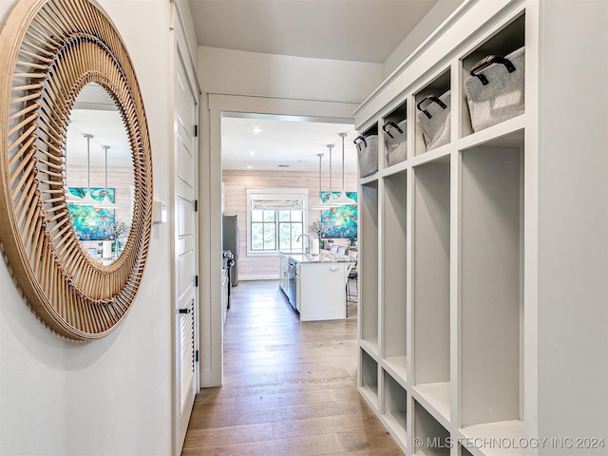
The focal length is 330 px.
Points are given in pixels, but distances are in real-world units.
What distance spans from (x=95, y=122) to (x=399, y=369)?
1978mm

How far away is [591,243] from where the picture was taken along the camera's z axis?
101 cm

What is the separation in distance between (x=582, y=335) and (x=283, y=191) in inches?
299

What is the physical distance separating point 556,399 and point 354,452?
50.9 inches

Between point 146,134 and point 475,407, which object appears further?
point 475,407

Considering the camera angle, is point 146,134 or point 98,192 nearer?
point 98,192

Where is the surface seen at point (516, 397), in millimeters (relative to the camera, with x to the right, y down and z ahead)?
(960, 766, 1494)

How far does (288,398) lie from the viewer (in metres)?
2.54

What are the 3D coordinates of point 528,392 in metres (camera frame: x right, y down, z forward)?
(0.73, 0.54, 1.08)

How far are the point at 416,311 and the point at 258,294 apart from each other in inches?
194

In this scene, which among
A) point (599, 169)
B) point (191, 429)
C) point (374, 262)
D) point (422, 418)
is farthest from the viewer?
point (374, 262)

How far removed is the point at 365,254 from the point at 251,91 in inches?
65.0

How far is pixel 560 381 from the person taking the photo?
1.04m

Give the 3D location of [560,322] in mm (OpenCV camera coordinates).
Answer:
(809, 298, 1041)

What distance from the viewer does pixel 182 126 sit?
204cm

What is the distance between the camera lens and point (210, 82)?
2717mm

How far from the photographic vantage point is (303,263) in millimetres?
4727

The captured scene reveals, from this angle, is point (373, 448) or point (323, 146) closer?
point (373, 448)

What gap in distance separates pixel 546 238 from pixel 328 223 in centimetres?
775

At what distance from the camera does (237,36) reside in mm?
2564

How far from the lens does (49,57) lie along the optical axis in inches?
23.1

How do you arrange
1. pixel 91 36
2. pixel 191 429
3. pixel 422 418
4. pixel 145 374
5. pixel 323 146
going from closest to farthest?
pixel 91 36
pixel 145 374
pixel 422 418
pixel 191 429
pixel 323 146

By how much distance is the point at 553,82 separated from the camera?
103 cm
